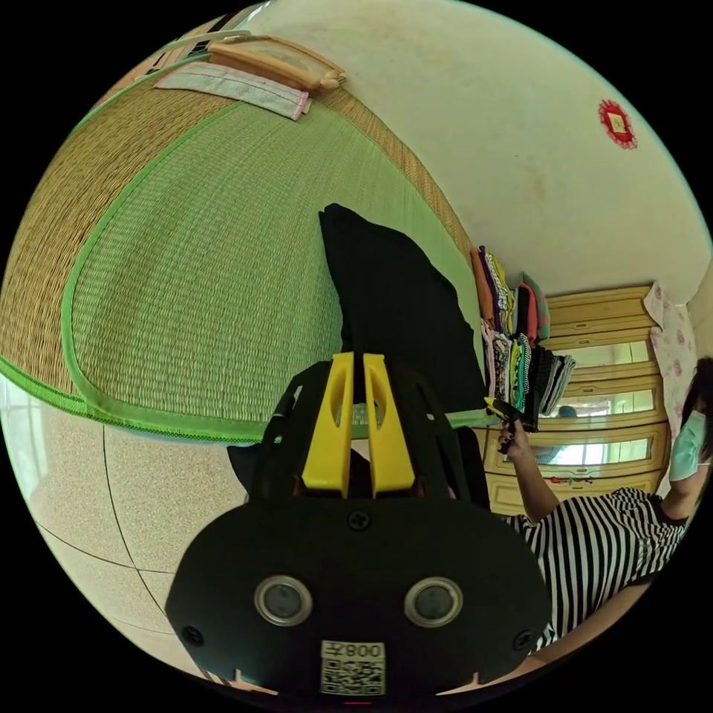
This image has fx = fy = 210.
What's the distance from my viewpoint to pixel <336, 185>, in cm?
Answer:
33.3 cm.
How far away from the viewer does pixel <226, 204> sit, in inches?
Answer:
7.4 in.
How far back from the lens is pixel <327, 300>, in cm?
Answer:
29.9 cm.
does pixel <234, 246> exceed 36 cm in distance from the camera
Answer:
No.
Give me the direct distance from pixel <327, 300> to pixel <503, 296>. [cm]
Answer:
109.5 cm.
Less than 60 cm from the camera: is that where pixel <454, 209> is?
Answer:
No.
